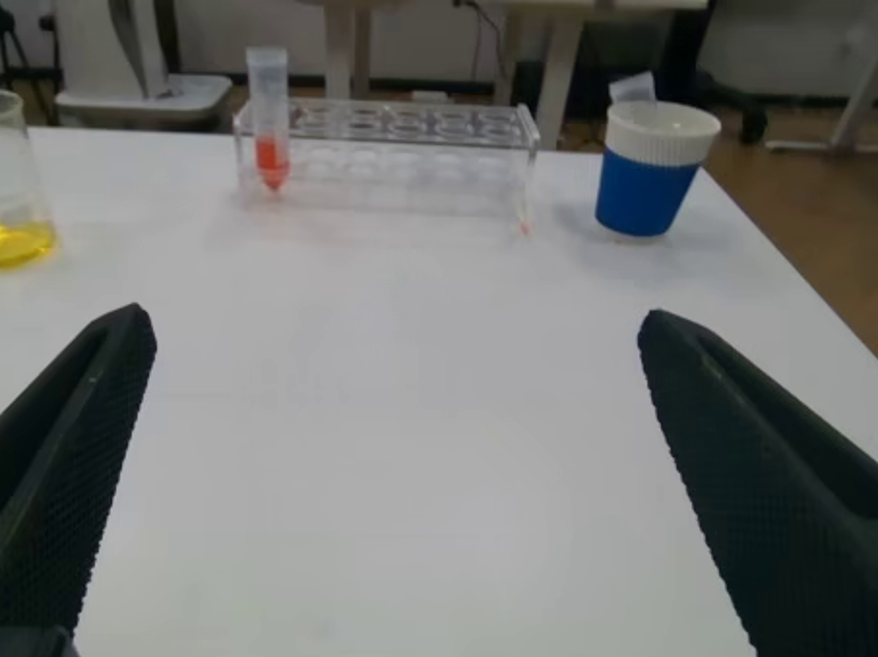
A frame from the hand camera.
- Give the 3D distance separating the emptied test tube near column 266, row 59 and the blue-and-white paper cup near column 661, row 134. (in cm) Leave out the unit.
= 29.2
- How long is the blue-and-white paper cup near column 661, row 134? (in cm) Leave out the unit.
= 10.5
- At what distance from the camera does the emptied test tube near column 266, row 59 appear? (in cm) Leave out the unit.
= 47.4
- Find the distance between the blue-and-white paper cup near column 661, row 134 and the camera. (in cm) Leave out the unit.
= 43.6
